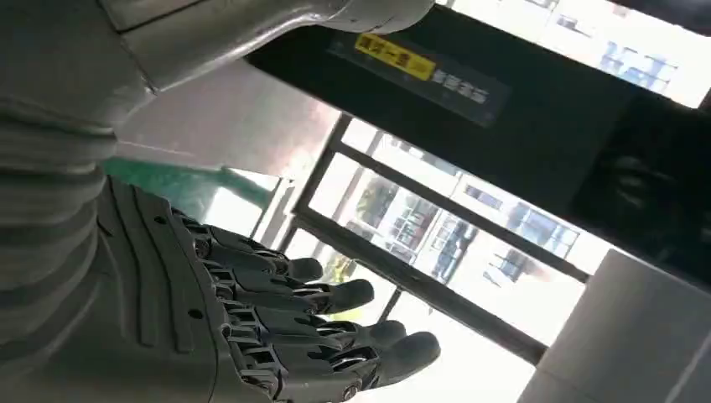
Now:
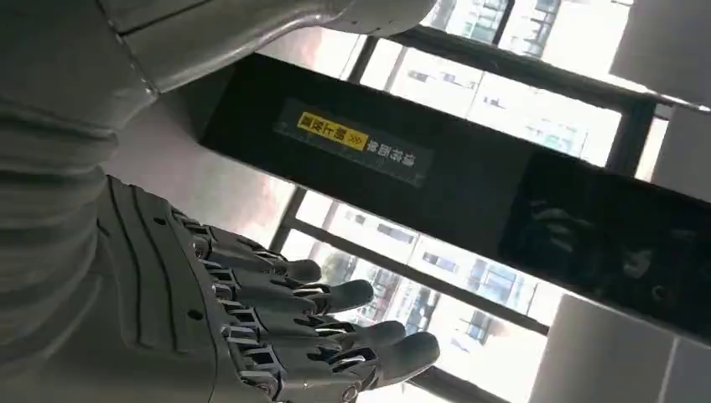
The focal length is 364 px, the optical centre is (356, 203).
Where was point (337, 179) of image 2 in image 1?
[395, 112]
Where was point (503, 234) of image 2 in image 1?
[577, 193]
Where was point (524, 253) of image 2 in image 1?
[599, 214]
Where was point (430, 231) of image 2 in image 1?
[493, 179]
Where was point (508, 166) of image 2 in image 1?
[599, 112]
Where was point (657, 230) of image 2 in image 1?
out of view
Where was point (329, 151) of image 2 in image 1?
[389, 79]
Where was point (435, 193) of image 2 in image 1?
[505, 137]
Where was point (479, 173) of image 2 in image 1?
[561, 118]
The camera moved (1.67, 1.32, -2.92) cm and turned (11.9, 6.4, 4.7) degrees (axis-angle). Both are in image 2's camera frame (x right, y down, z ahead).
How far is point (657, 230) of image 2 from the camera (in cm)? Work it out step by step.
In image 1: out of view, so can't triangulate
Depth by eye ~ 39.2 cm
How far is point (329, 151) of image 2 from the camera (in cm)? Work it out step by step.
In image 1: (389, 79)
Lens distortion: small
Without the rotation = (389, 79) rotated by (-11.9, -6.4, -4.7) degrees = (341, 159)
Parallax in x = 341 - 329 = 12 px
Pixels from centre = 341 - 356 = -15 px
Depth = (focal length * move right - pixels from centre * move ahead) / parallax = (364 * 1.67 - (-15) * (-2.92)) / 12 = (607.88 - 43.8) / 12 = 564.08 / 12 = 47.0 cm
